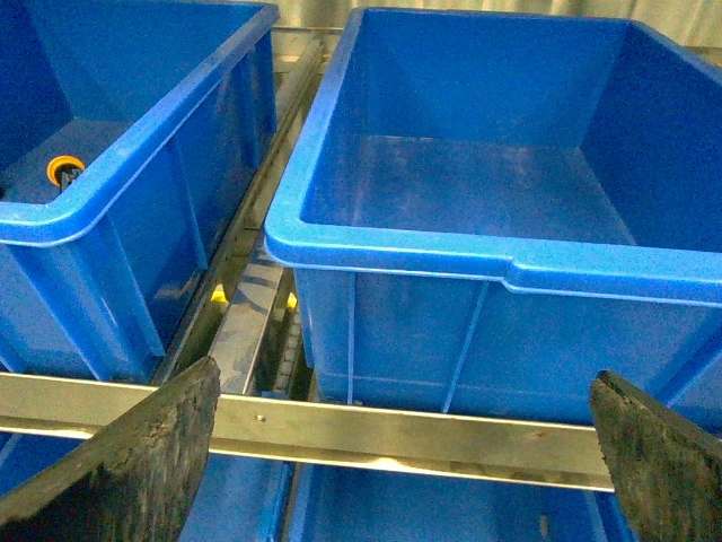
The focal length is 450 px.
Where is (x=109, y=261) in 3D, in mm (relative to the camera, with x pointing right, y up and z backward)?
(-149, 9, -266)

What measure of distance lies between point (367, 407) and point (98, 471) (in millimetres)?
274

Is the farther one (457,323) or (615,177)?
(615,177)

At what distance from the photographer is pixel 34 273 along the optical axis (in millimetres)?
245

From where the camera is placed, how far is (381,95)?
636mm

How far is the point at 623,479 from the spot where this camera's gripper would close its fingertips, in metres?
0.049

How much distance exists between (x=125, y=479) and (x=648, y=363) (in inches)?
10.61

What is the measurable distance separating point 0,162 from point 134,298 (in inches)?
16.83

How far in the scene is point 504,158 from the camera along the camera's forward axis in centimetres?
64.0

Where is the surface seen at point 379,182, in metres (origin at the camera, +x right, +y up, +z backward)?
(0.024, 0.122, -0.583)

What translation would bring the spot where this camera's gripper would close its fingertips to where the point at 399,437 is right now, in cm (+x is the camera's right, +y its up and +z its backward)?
(1.8, -8.9, -20.9)

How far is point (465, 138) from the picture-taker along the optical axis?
66.4 cm

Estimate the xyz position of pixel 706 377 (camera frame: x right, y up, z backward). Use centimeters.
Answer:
(19.8, -5.7, -25.5)

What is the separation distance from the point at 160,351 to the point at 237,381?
65mm

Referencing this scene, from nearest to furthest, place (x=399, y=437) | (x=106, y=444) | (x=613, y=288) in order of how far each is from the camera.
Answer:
(x=106, y=444)
(x=613, y=288)
(x=399, y=437)

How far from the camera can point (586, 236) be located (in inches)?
19.92

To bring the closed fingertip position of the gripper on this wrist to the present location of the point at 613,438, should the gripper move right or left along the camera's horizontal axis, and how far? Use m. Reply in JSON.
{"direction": "right", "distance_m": 0.042}

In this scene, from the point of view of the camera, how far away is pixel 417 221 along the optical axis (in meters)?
0.522

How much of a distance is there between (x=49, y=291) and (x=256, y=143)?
1.069 ft

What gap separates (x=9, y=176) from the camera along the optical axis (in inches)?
21.64

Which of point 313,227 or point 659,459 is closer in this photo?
point 659,459

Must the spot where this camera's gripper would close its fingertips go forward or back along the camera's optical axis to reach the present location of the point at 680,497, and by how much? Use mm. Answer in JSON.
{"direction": "back", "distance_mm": 27}

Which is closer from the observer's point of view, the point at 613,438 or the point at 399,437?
the point at 613,438

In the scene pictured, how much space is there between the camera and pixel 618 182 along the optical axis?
54.4cm

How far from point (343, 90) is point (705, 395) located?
0.352m

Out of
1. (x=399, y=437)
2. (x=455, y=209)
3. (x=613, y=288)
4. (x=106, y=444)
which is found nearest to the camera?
(x=106, y=444)

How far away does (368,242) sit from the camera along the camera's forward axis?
207mm
